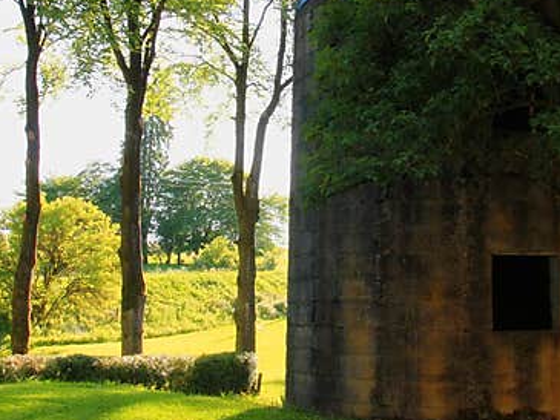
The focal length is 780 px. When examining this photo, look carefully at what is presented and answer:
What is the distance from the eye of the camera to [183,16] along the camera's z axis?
2210 cm

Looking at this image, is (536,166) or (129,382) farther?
(129,382)

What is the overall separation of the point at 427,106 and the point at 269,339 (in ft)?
97.9

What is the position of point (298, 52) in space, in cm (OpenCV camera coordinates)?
(40, -319, 1573)

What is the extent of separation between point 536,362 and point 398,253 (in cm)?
282

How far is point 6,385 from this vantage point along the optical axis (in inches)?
682

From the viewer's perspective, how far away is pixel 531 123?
10.2 metres

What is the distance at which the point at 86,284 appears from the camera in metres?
31.4

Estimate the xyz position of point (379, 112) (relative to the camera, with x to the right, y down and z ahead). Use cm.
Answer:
(138, -134, 1055)

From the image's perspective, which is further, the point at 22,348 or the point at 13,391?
the point at 22,348

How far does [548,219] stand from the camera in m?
12.7

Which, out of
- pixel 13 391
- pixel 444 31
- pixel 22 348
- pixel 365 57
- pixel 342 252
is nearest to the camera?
pixel 444 31

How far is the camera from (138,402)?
48.0 ft

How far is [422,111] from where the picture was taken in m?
10.1

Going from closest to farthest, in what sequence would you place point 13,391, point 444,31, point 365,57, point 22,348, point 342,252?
1. point 444,31
2. point 365,57
3. point 342,252
4. point 13,391
5. point 22,348

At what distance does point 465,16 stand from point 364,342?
5.90 meters

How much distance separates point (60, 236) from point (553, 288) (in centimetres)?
2256

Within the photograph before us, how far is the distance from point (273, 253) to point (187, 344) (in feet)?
131

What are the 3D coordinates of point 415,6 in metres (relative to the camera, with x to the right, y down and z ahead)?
(1.87, -2.80, 10.54)

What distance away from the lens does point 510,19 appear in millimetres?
9753

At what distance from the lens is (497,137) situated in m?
12.4

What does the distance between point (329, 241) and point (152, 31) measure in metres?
10.6

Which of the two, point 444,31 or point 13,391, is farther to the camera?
point 13,391
